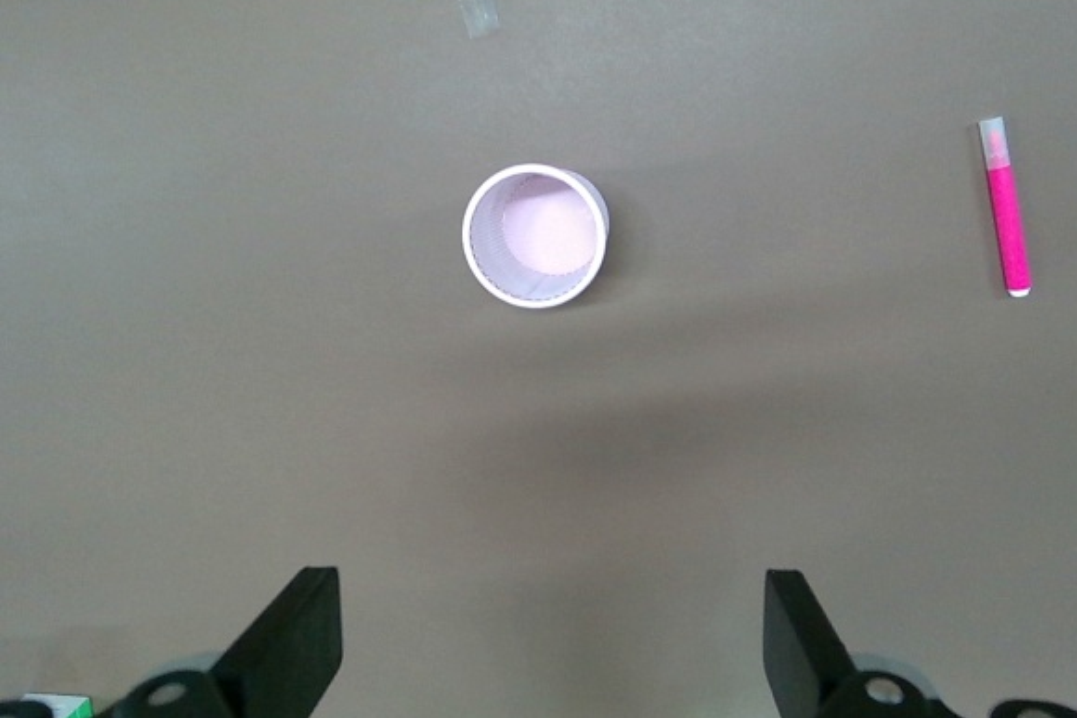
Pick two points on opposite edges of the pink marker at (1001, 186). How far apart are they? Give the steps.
True size ≈ 13.1 cm
Edge pixels: (990, 118), (1021, 296)
Size in the image = sqrt((1021 - 990)^2 + (296 - 118)^2) = 181 px
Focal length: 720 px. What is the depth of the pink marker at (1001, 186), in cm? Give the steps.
Distance from the camera = focal length * true size / size in the image = 720 * 13.1 / 181 = 52.1 cm
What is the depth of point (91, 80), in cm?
54.5
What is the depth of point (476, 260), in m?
0.459
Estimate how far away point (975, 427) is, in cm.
55.8
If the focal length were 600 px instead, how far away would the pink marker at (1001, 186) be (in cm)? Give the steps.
Distance from the camera = focal length * true size / size in the image = 600 * 13.1 / 181 = 43.4 cm
